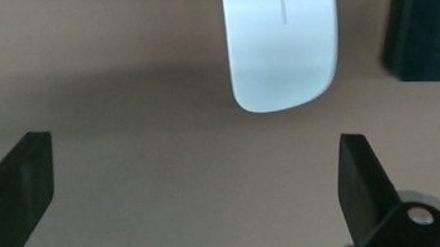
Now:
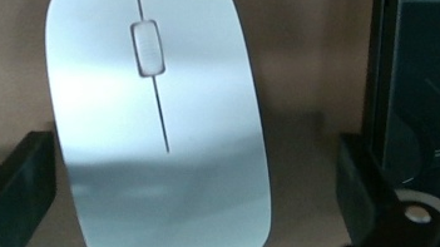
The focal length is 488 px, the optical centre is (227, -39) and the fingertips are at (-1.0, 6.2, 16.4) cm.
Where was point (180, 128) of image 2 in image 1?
[293, 10]
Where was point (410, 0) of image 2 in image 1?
out of view
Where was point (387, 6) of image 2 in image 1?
out of view
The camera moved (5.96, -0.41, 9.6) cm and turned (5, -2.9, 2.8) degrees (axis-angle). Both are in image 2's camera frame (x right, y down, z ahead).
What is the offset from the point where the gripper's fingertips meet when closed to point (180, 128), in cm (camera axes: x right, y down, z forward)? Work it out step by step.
Same point in image 1: (293, 10)
Lens distortion: small
With the camera's turn undone = (293, 10) rotated by (-5, 2.9, -2.8) degrees = (323, 50)
Shift in x = 323 − 180 = 143 px
Pixels from centre = 323 − 227 = 96 px
Depth = (focal length × move right − pixels from centre × move ahead) / shift = (488 × 5.96 − 96 × 9.6) / 143 = (2908.48 − 921.6) / 143 = 1986.88 / 143 = 13.9 cm
Right of the camera = (x − centre x) × depth / focal length = (180 − 227) × 13.9 / 488 = -1.3 cm
Down from the camera = (y − centre y) × depth / focal length = (128 − (-39)) × 13.9 / 488 = 4.8 cm
From the fingertips = (right, down, depth) − fingertips = (-1.3, 4.8, 13.9) − (-1.0, 6.2, 16.4) = (-0.3, -1.4, -2.5) cm
Between the fingers? maybe
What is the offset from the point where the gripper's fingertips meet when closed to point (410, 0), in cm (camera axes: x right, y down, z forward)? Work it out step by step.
Same point in image 1: out of view, so can't triangulate
Depth ≈ 16.1 cm
Right of the camera = (x − centre x) × depth / focal length = (410 − 227) × 16.1 / 488 = 6.0 cm
Down from the camera = (y − centre y) × depth / focal length = (0 − (-39)) × 16.1 / 488 = 1.3 cm
From the fingertips = (right, down, depth) − fingertips = (6.0, 1.3, 16.1) − (-1.0, 6.2, 16.4) = (7.0, -4.9, -0.3) cm
Between the fingers? no
